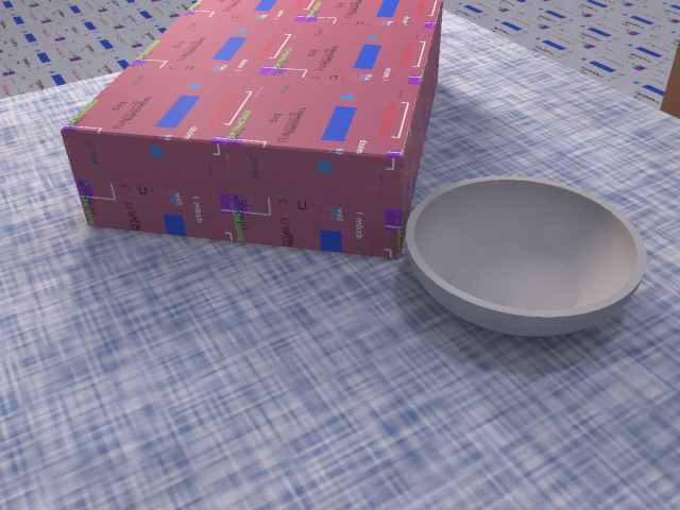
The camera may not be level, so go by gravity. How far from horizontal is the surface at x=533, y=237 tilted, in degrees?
32 degrees
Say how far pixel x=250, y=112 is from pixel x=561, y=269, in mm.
139 mm
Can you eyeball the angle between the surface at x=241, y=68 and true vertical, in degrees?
90 degrees
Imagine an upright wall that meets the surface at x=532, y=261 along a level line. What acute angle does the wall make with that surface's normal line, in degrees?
0 degrees
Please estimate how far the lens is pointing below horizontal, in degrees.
38 degrees
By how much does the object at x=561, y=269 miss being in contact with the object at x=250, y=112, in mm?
4 mm
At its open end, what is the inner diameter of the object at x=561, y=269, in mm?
79 mm
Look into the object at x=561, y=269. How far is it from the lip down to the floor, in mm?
21 mm
